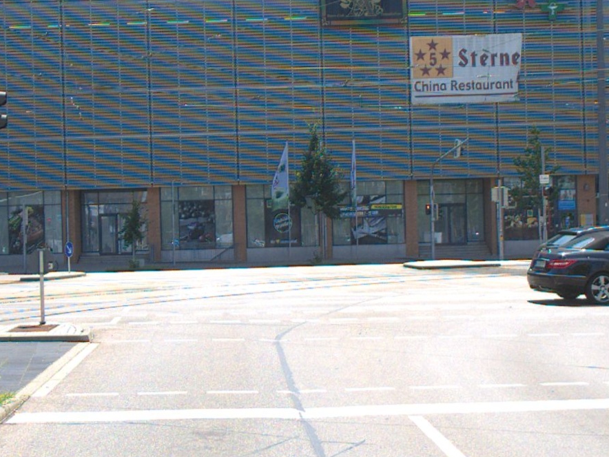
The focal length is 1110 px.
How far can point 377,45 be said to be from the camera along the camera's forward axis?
69345 millimetres

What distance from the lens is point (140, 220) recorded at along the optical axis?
6005 cm

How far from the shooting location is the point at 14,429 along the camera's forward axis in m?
8.86

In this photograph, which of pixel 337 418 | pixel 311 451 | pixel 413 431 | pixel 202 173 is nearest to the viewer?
pixel 311 451

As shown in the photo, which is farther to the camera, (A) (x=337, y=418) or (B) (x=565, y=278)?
(B) (x=565, y=278)

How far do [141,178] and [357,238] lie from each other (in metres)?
13.8

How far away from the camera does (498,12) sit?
69.5 m

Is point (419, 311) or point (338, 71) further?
point (338, 71)

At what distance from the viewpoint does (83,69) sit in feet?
225

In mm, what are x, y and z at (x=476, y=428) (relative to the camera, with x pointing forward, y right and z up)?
(8973, 1375, -1527)

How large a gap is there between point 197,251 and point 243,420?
60242 millimetres

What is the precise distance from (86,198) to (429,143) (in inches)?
871

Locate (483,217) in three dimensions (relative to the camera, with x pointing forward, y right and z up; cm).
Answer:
(7214, 1146, 66)

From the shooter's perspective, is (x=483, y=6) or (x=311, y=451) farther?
(x=483, y=6)

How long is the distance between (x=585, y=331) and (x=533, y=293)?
7.98 metres

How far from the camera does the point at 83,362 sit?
44.1 feet

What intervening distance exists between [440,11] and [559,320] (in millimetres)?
52554

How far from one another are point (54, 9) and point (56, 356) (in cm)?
5778

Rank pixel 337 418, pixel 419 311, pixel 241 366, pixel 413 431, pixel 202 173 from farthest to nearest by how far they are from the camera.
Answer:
pixel 202 173 → pixel 419 311 → pixel 241 366 → pixel 337 418 → pixel 413 431

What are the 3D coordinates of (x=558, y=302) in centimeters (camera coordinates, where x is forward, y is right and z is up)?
(2282, 513, -142)

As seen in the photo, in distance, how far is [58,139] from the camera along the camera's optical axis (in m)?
68.6

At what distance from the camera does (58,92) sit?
6856cm

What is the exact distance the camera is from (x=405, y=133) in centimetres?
6938
